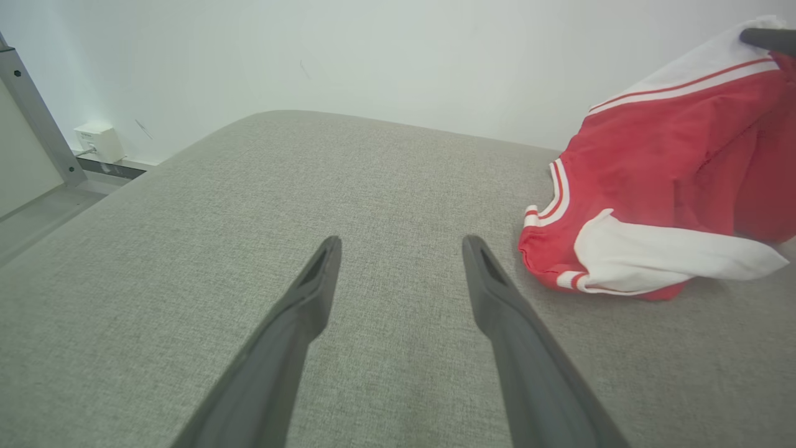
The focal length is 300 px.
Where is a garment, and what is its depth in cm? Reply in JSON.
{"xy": [670, 172], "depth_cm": 24.9}
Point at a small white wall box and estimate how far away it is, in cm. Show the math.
Pixel: (97, 135)
Endpoints: (91, 122), (109, 163)
Size in the image = sqrt((109 - 91)**2 + (163 - 122)**2) = 45 px
True size ~ 11.2 cm
Depth = focal length * true size / size in the image = 300 * 11.2 / 45 = 74.7 cm
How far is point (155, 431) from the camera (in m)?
0.137
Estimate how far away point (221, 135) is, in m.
0.378
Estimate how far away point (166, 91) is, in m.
0.665
